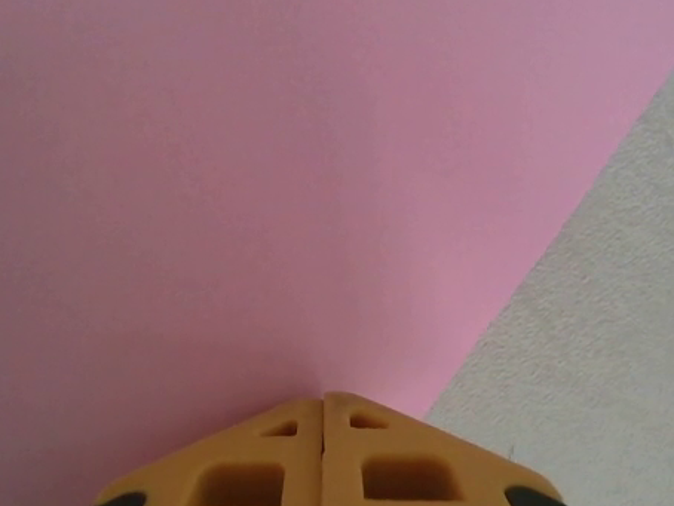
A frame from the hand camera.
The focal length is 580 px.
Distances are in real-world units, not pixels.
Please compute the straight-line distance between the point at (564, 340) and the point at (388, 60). around 0.070 m
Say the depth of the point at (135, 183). around 0.073 m
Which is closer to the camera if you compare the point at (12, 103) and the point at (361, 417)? the point at (12, 103)
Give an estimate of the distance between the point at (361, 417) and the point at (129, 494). around 0.033 m
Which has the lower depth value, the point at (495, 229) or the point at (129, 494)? the point at (129, 494)
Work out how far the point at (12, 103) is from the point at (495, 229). around 0.077 m
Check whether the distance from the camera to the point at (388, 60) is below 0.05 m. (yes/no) no
